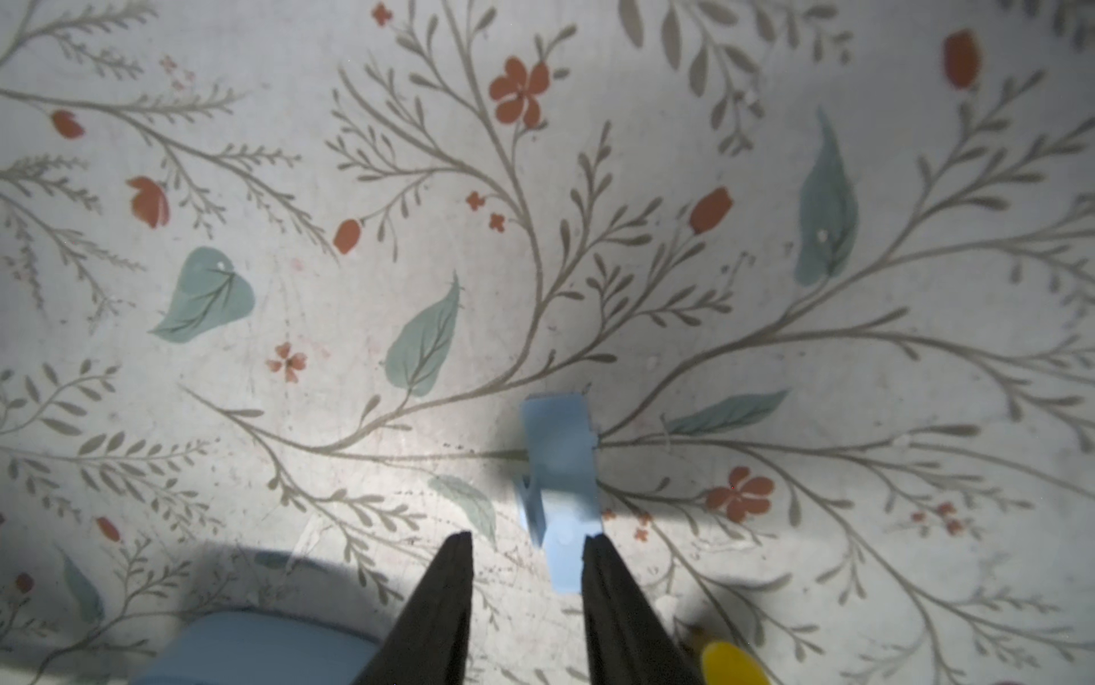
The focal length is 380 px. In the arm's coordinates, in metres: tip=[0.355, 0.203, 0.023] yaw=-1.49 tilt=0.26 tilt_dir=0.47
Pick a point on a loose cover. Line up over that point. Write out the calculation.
Loose cover: pixel (560, 451)
Where the gripper would land: (539, 510)
Offset right in the picture ≈ 0.005 m
Offset up in the picture ≈ 0.018 m
Picture right, in the arm's axes = (cos(yaw), sin(yaw)) = (cos(-1.49), sin(-1.49)) = (0.081, -0.997)
Picture up, in the arm's axes = (-sin(yaw), cos(yaw)) = (0.997, 0.081)
Move = offset right × picture right + offset up × picture up = 0.005 × (0.081, -0.997) + 0.018 × (0.997, 0.081) = (0.018, -0.004) m
Goal = tip + move = (0.355, 0.203) + (0.018, -0.004) = (0.373, 0.199) m
Distance to move = √(0.018² + (-0.004)²) = 0.018 m
Lined up already (within 0.02 m)? 0.018 < 0.02, so yes
